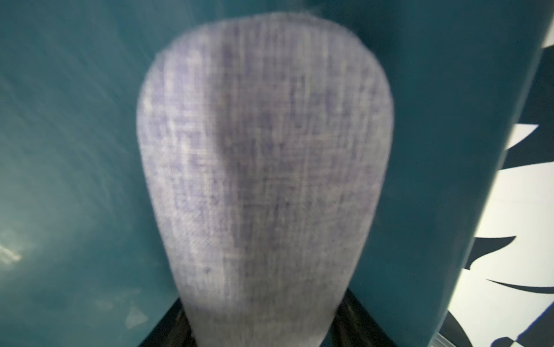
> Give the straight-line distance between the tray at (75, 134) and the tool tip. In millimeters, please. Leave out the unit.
91
